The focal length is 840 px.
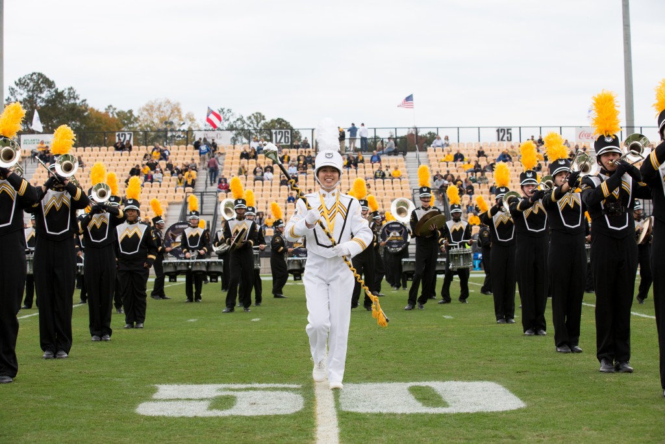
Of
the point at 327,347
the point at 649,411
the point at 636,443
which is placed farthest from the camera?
the point at 327,347

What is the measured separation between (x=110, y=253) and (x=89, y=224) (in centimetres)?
46

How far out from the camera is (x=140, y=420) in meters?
5.68

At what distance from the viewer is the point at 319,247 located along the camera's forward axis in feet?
23.2

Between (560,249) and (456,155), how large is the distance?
3198 centimetres

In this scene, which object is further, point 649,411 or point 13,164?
point 13,164

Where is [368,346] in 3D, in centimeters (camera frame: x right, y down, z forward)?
(41, 142, 965)

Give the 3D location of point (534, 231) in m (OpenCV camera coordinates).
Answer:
(2.51, 0.11, 10.46)

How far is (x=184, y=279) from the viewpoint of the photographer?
97.3ft

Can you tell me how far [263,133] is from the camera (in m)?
43.8

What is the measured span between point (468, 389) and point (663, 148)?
2369 millimetres

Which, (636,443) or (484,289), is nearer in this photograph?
(636,443)

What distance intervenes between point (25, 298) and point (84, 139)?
2644 cm

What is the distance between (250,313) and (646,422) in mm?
10110

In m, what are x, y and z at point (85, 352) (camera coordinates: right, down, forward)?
(-2.77, 1.47, 9.46)

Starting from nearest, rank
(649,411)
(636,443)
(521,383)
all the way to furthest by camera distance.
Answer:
(636,443) < (649,411) < (521,383)

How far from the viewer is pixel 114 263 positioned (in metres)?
10.9

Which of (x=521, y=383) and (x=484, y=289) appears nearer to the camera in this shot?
(x=521, y=383)

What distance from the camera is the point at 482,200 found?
18172mm

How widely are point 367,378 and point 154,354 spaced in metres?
2.91

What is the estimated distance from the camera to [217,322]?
520 inches

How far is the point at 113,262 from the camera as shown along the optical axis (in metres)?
10.8

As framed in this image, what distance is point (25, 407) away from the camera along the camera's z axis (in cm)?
617
